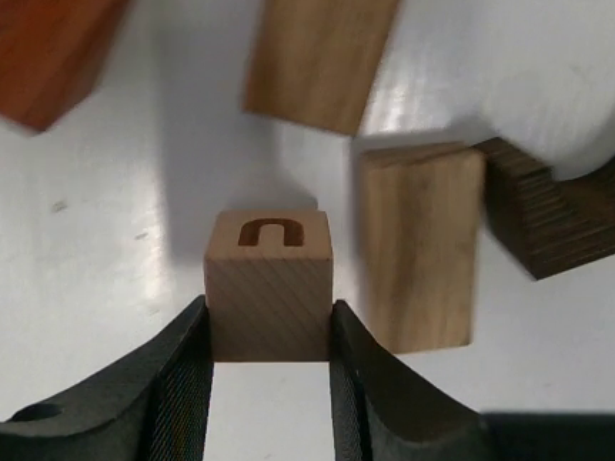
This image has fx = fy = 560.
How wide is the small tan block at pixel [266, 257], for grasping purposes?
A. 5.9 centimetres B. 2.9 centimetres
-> B
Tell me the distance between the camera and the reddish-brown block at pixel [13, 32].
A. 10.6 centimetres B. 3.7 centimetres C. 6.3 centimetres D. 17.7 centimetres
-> A
